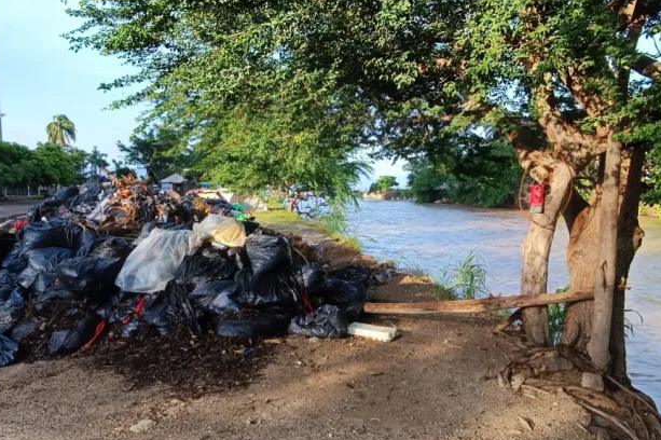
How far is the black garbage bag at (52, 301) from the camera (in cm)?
447.3
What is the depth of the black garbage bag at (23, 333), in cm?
421.9
